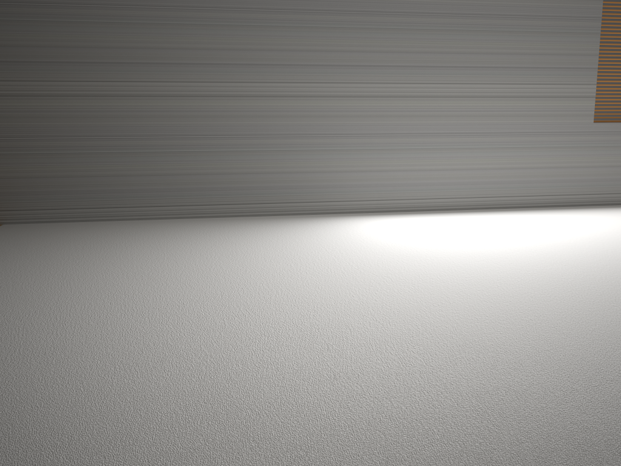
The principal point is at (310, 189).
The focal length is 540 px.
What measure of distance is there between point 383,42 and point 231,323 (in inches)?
102

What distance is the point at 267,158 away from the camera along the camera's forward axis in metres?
3.87

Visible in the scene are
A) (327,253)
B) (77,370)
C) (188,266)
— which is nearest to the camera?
(77,370)

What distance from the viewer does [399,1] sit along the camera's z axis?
384 cm

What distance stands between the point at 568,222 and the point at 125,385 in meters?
3.17

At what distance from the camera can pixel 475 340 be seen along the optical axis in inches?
72.5

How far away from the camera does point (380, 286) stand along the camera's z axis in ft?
7.84

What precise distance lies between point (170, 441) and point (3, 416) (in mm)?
473

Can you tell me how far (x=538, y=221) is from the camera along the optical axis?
3.73 meters

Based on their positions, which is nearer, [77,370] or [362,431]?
[362,431]

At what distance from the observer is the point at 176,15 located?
3632mm

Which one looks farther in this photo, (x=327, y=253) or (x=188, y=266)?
(x=327, y=253)

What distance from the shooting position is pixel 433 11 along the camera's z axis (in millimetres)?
3892

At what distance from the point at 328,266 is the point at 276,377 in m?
1.14

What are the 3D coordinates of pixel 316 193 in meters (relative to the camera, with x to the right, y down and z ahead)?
(0.04, 0.02, 3.96)

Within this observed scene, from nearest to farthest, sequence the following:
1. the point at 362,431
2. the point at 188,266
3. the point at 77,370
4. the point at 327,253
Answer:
the point at 362,431 < the point at 77,370 < the point at 188,266 < the point at 327,253

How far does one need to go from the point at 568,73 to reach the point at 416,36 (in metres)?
1.25

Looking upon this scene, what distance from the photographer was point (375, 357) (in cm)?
171

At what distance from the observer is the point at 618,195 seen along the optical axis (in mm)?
4346

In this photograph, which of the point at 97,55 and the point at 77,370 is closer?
the point at 77,370

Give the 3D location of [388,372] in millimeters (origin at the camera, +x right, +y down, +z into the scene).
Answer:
(235, 550, 1619)

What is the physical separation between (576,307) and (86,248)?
251 cm

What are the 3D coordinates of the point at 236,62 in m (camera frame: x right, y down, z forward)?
(-0.52, -0.89, 3.74)
